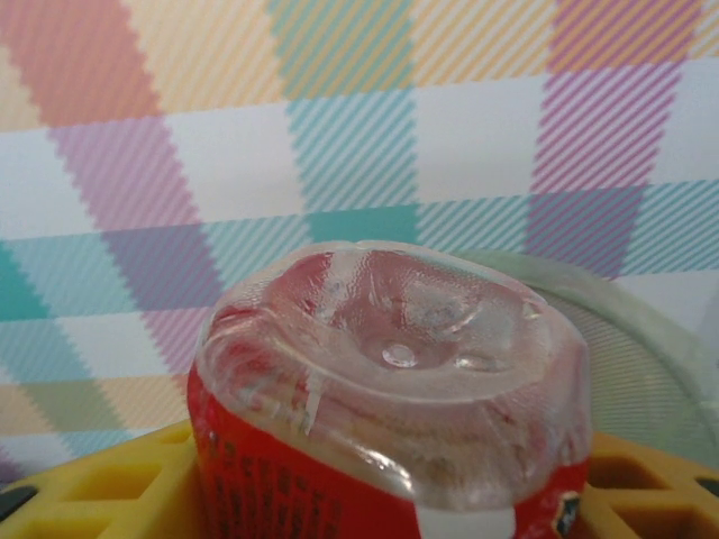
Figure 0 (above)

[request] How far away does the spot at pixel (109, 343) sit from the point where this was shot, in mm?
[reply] 438mm
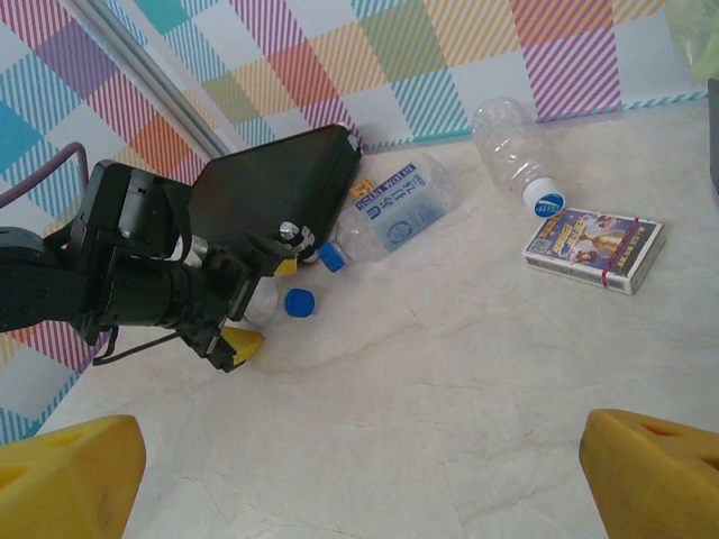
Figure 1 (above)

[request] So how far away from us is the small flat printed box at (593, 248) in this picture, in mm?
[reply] 347mm
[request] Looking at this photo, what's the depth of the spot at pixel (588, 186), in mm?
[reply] 412mm
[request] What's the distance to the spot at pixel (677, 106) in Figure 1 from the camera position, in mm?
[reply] 427mm
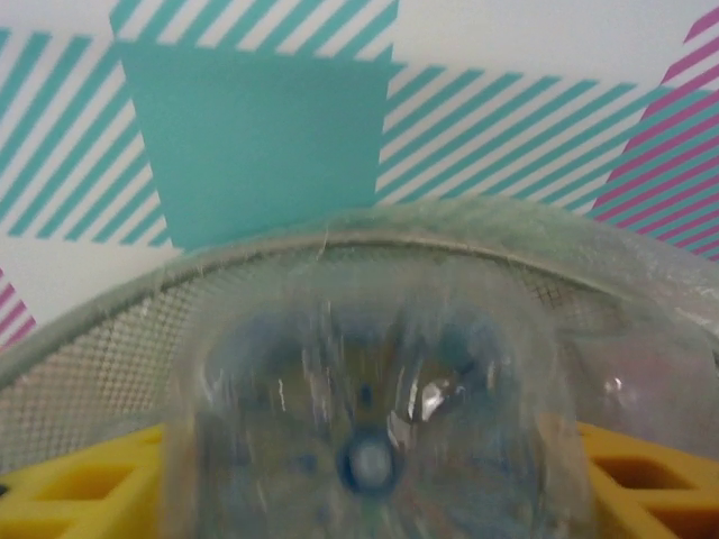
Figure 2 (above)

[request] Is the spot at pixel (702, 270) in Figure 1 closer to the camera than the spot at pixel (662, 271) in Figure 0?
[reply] yes
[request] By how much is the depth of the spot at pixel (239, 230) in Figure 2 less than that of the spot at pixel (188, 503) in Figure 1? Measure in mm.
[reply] 222mm
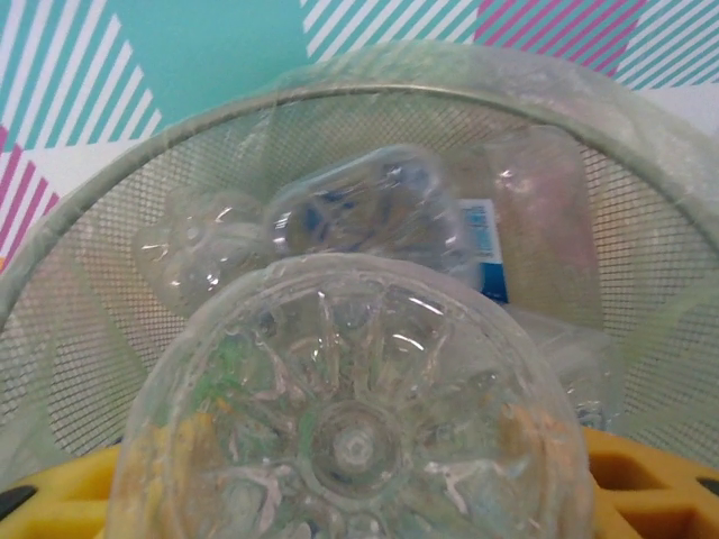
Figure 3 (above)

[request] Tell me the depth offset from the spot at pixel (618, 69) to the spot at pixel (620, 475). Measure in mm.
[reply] -185mm
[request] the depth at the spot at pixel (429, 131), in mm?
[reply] 239mm
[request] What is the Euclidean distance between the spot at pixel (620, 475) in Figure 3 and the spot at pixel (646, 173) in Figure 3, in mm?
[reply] 155mm
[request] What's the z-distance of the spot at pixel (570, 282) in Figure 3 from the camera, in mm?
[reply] 228mm
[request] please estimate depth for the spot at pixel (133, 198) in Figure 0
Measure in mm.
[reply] 344mm
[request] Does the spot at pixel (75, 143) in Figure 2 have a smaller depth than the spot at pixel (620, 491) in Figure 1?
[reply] no
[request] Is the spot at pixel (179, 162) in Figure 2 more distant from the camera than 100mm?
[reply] yes
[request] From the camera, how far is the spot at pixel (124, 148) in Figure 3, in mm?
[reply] 263mm
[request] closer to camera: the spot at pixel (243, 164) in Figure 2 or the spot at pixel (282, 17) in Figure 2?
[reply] the spot at pixel (282, 17) in Figure 2
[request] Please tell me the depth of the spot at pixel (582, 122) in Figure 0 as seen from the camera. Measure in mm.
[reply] 308mm
